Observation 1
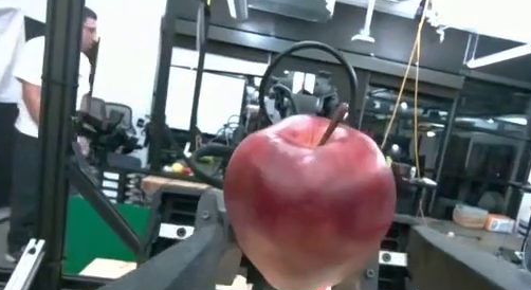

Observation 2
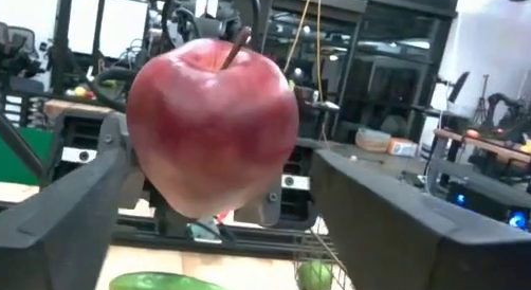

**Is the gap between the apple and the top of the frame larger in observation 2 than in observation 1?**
no

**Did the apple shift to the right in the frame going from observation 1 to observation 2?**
no

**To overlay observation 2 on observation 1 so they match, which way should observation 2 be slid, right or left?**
right

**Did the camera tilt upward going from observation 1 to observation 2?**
no

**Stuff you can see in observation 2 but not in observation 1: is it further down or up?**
down

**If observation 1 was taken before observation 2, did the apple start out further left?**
no

